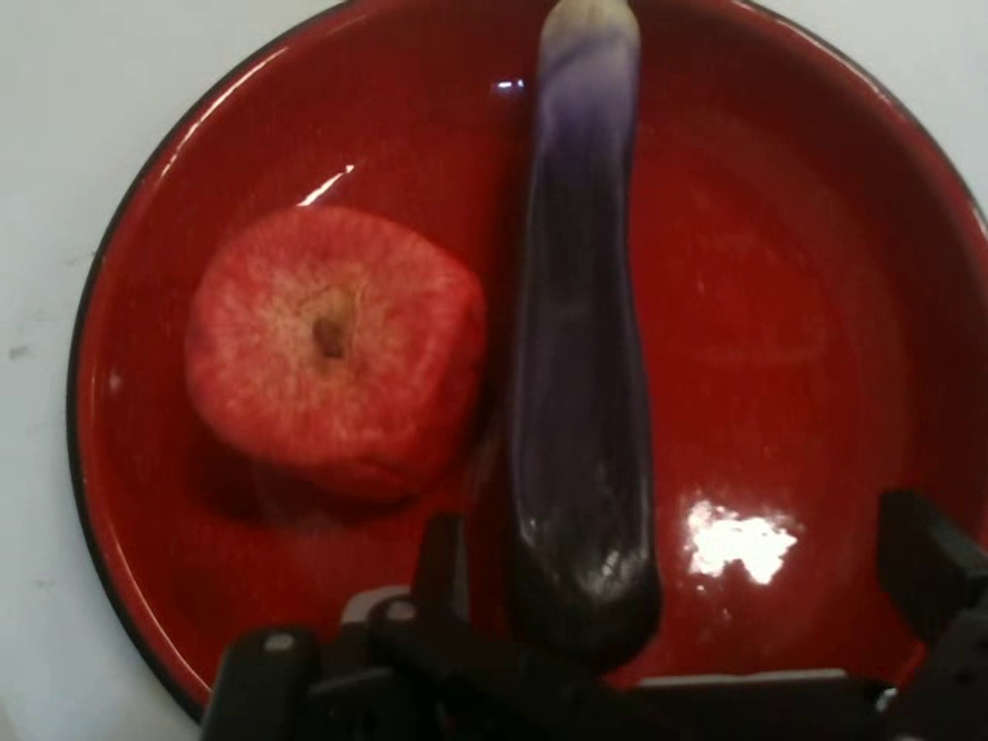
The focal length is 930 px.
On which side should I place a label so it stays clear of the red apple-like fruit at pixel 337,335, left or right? right
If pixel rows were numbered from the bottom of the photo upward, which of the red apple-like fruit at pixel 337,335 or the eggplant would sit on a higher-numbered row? the red apple-like fruit
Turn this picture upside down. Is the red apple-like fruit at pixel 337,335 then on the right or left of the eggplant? right
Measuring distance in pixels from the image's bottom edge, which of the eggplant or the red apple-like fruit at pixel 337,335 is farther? the red apple-like fruit
